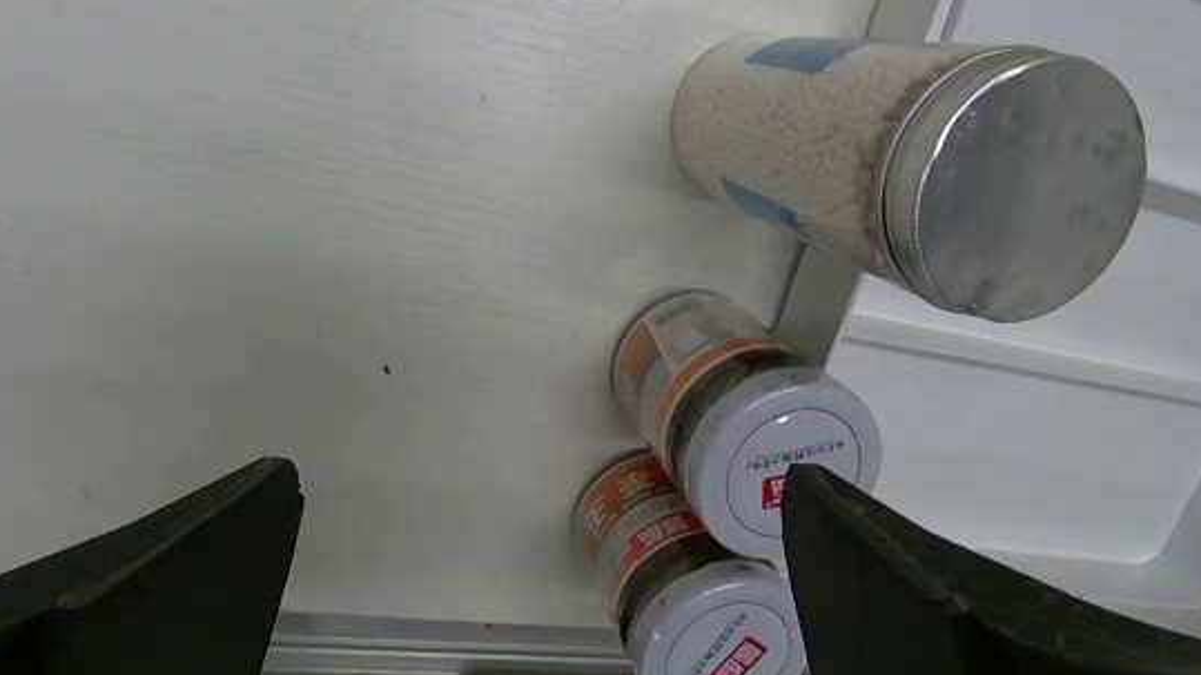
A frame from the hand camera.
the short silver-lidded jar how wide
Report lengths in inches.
2.3

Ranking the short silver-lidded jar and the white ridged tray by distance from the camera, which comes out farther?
white ridged tray

